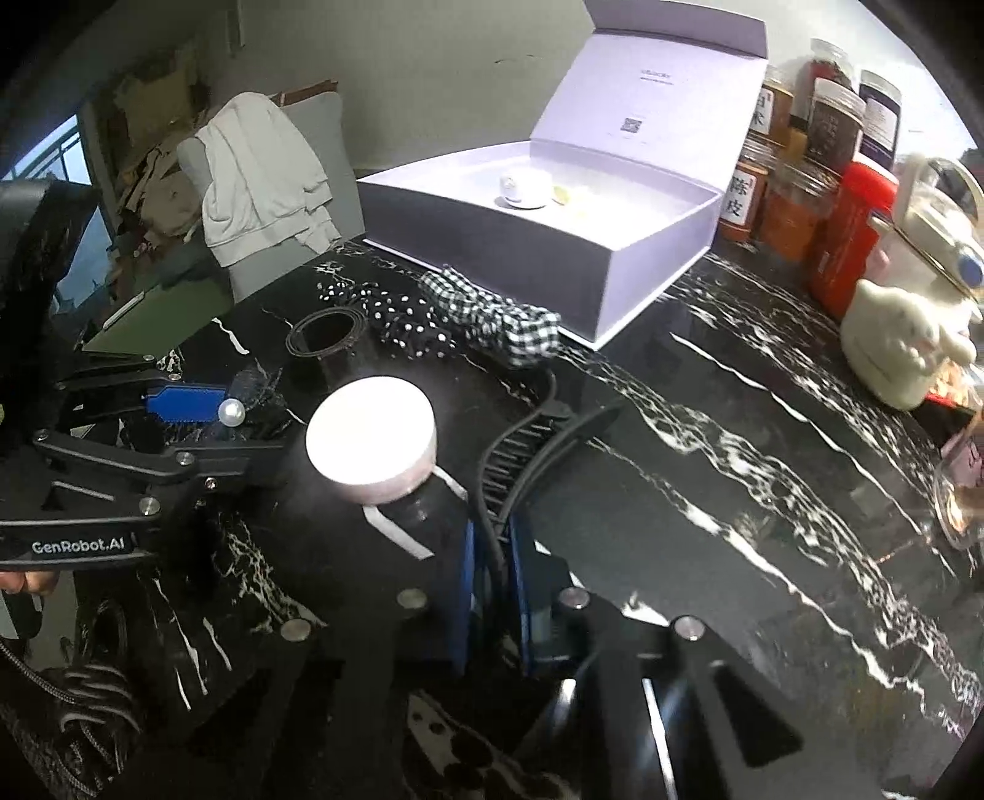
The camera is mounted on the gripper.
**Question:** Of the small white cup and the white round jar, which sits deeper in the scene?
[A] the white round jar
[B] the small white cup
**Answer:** [B]

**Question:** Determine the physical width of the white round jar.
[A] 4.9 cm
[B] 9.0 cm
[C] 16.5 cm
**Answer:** [A]

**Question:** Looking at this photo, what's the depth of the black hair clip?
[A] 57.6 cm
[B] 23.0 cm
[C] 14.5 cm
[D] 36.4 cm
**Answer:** [C]

